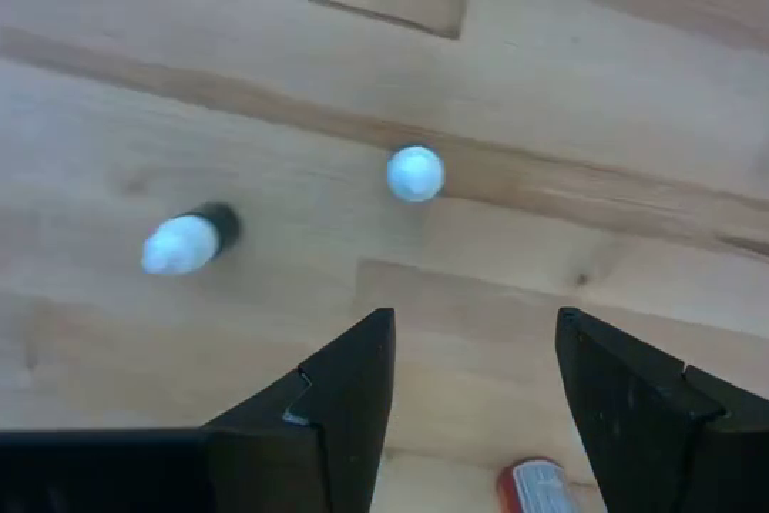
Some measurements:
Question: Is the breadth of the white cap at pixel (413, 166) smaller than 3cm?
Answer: Yes.

